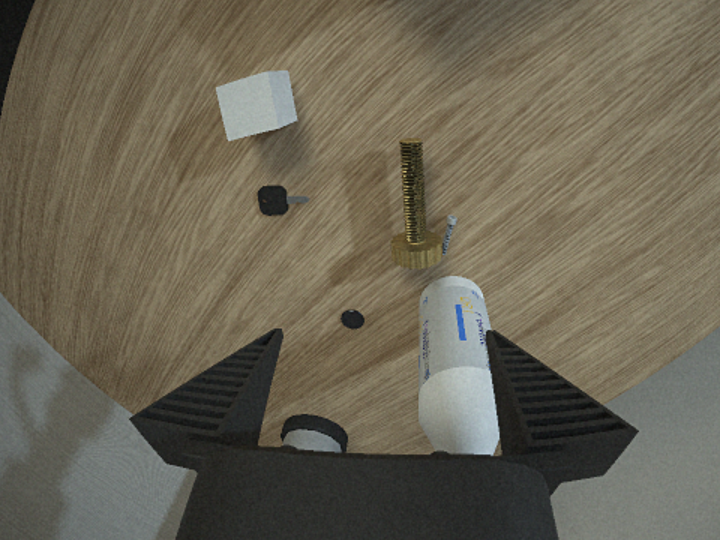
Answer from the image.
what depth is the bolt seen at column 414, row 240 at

25.7 cm

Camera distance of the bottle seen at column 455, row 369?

20.7 cm

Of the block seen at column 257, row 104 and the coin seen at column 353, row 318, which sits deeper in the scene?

the coin

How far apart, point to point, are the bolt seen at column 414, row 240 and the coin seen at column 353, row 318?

11.1 cm

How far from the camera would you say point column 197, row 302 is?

35.5 cm

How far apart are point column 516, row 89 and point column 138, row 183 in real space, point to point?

32.9 cm

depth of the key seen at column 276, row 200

28.1 cm

